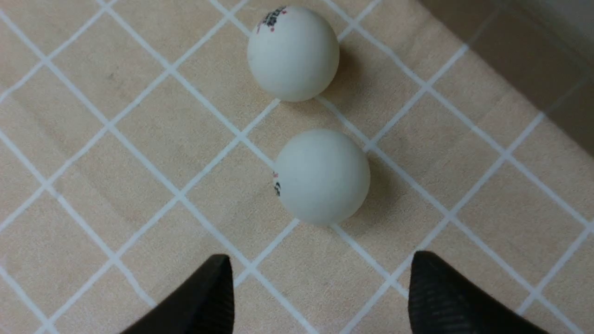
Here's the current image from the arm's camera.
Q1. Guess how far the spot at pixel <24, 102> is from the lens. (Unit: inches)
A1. 8.2

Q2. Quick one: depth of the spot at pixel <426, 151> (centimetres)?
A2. 20.1

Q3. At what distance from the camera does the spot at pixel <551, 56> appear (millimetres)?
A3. 206

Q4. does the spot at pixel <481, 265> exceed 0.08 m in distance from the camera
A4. Yep.

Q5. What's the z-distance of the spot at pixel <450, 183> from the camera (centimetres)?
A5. 19.7

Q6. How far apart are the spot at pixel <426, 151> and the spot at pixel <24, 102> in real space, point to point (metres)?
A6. 0.197

